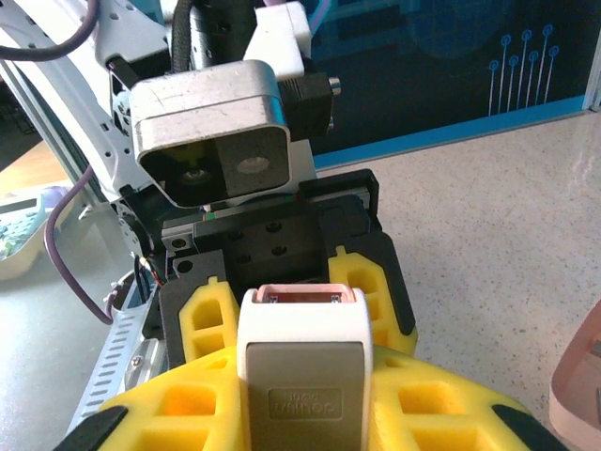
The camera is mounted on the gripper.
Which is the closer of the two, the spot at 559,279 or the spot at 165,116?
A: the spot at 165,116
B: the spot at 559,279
A
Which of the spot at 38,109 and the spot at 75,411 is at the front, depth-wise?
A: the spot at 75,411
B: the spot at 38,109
A
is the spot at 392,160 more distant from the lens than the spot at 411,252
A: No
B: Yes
B
